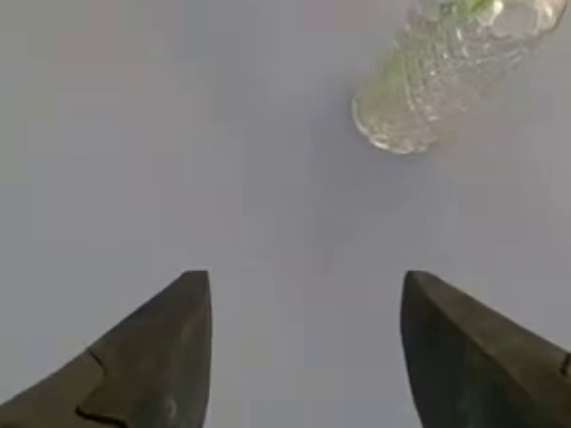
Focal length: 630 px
Of the two, the spot at (162, 405) and the spot at (404, 229), the one nearest the camera is the spot at (162, 405).
The depth offset of the spot at (393, 58) relative to the spot at (546, 371) is 23.9 cm.
In this image, the depth of the spot at (358, 146) is roughly 35.4 cm.
